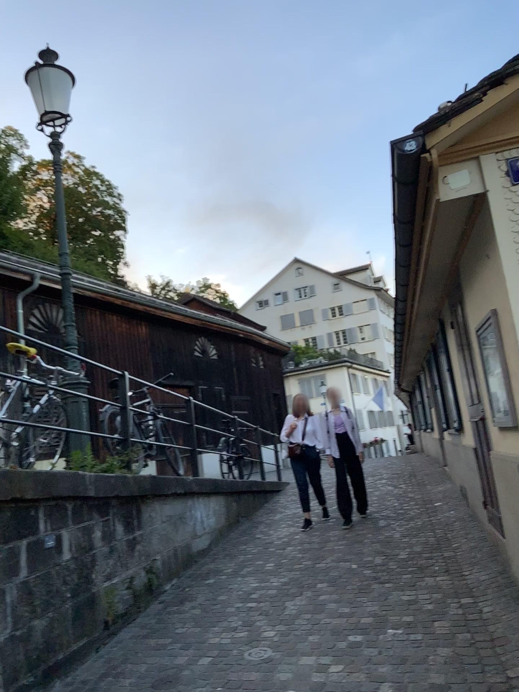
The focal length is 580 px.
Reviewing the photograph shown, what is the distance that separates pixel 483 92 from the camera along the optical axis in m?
3.08

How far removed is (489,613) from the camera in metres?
3.84

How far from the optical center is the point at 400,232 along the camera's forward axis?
14.0 feet

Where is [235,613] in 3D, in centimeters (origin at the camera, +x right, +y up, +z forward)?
(-18, -211, 443)

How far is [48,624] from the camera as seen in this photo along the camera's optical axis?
3.65 meters

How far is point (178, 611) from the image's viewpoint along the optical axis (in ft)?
15.2

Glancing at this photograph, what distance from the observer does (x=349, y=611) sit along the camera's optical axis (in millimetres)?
4195

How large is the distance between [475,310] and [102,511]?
316 cm

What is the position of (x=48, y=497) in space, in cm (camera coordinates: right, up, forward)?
(-137, -104, 378)

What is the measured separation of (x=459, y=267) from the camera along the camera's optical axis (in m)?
4.29

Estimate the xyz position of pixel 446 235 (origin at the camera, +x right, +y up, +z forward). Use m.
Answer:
(1.26, 0.70, 3.89)

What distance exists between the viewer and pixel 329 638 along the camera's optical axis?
3.78 metres

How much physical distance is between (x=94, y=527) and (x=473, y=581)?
2.93 meters

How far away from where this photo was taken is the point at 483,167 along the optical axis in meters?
3.31
